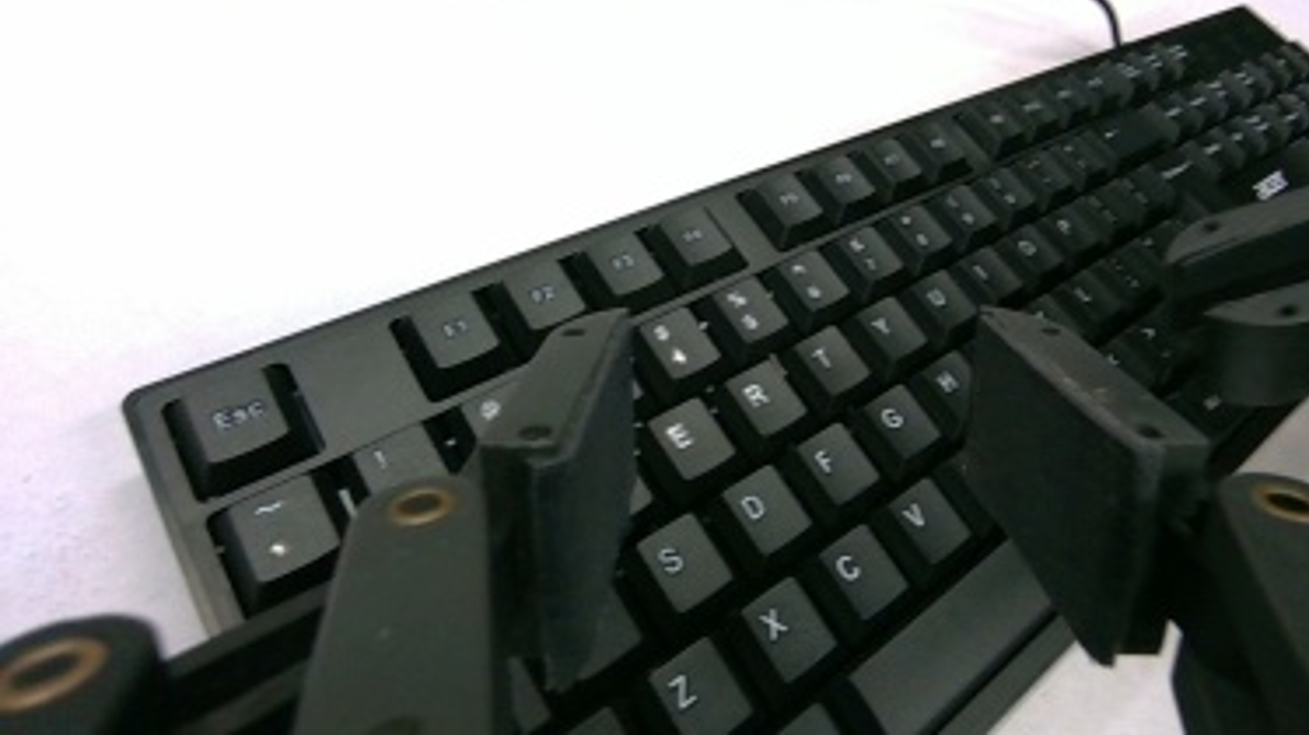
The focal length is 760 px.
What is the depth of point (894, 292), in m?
0.190
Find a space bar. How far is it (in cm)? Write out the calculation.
Pixel: (957, 645)
Edge pixels: (922, 613), (979, 679)
Apparent size = sqrt((979 - 922)**2 + (679 - 613)**2) = 87 px
True size ~ 1.5 cm
Depth = focal length * true size / apparent size = 760 * 1.5 / 87 = 13.1 cm
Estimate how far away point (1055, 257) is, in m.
0.205
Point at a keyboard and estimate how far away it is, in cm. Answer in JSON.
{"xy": [827, 607], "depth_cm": 14.0}
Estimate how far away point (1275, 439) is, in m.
0.220
